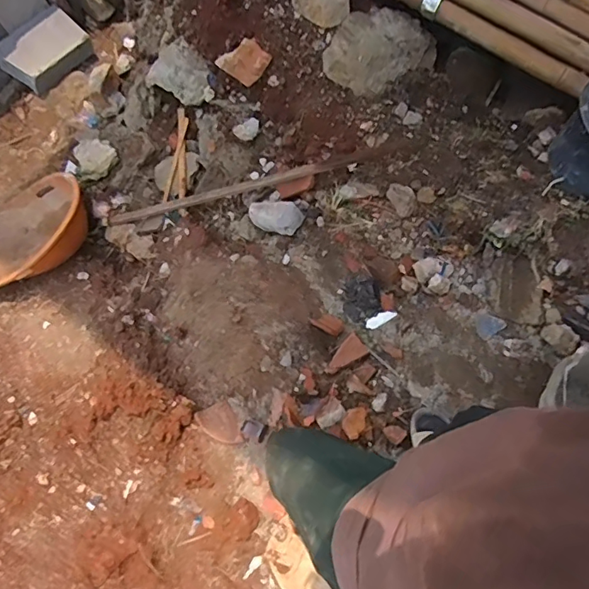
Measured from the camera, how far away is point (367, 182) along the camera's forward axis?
56.45 inches

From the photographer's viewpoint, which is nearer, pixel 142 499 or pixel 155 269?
pixel 142 499

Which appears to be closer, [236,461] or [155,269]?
[236,461]

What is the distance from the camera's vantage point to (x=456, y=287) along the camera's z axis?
1325mm

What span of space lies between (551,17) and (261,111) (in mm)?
847

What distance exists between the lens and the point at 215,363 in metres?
1.33

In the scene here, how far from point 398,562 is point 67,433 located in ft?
3.29

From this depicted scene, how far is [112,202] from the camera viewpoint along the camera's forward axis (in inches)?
69.50

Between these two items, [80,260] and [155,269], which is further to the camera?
[80,260]

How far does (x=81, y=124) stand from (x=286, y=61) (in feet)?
2.97

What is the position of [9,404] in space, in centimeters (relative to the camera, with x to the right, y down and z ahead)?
(-77.6, 30.1, 134.2)

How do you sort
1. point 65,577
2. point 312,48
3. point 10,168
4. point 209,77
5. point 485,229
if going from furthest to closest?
point 10,168
point 209,77
point 312,48
point 485,229
point 65,577

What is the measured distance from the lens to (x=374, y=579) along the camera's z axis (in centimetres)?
45.7

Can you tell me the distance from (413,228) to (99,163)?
1.12 metres

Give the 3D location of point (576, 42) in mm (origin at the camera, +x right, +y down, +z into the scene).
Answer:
(734, -657, 1284)

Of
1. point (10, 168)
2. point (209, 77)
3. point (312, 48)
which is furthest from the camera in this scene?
point (10, 168)

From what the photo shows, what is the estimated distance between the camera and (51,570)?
43.60 inches

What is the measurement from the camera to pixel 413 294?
1321mm

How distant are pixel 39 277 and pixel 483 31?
1566 mm

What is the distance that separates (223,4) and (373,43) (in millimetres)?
487

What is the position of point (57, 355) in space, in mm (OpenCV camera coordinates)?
(-708, 183, 1472)

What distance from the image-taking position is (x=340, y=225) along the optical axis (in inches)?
55.71

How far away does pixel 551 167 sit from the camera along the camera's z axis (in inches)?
49.39
